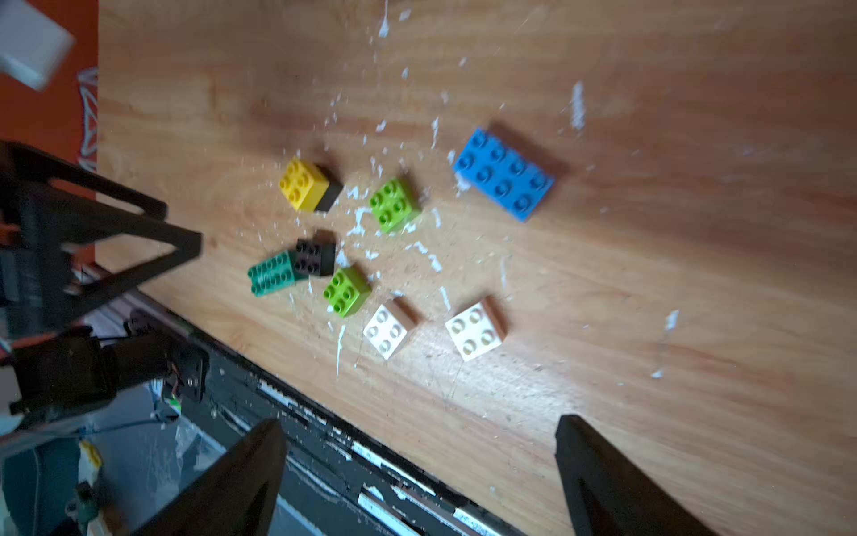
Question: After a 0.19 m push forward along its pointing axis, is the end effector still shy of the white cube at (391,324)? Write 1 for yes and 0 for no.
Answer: 0

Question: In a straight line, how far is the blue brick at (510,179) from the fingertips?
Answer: 0.160 m.

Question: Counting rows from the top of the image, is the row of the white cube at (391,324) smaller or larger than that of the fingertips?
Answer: Smaller.

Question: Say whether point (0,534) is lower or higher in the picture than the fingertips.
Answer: Lower.

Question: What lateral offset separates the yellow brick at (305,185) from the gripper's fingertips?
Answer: Left by 0.100 m.

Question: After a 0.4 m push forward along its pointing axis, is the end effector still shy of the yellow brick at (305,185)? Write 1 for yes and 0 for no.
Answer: 0

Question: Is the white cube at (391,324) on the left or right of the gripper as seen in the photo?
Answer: Left.

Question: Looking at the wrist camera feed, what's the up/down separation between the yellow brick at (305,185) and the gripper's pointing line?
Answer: Up by 0.027 m.

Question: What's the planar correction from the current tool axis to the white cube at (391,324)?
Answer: Left by 0.026 m; down by 0.070 m.

